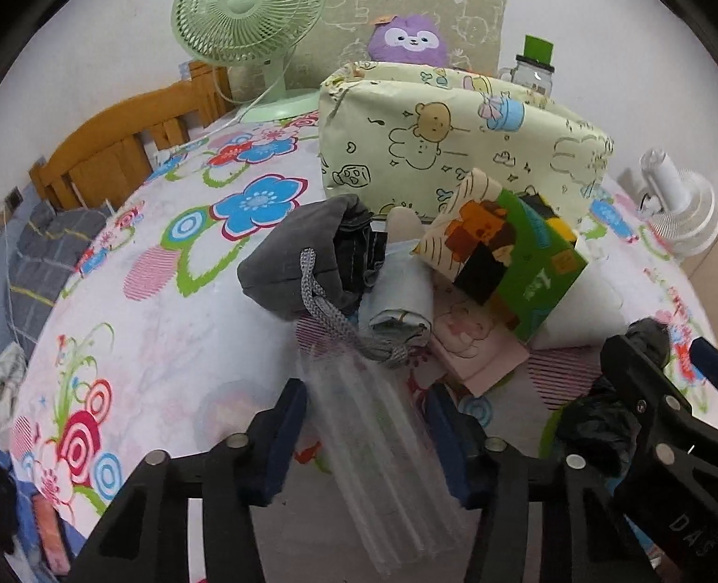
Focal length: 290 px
closer one? the tabletop clutter at (478, 266) / the point at (214, 323)
a. the tabletop clutter at (478, 266) b. the point at (214, 323)
a.
Between the point at (463, 353) and the point at (282, 100), which is further from where the shot was taken?
a. the point at (282, 100) b. the point at (463, 353)
a.
What depth does the camera see the point at (278, 461) at?
a. 5 centimeters b. 3 centimeters c. 7 centimeters d. 2 centimeters
c.
So how far away from us is the point at (273, 334) in this picture?
a. 15 centimeters b. 8 centimeters
a.
I need to know if the point at (315, 294) is closer than 17 centimeters to the camera.
a. No b. Yes
b.
How far off is the point at (459, 514) from whoever took this picture?
a. 2 centimeters b. 4 centimeters c. 18 centimeters d. 9 centimeters
d.
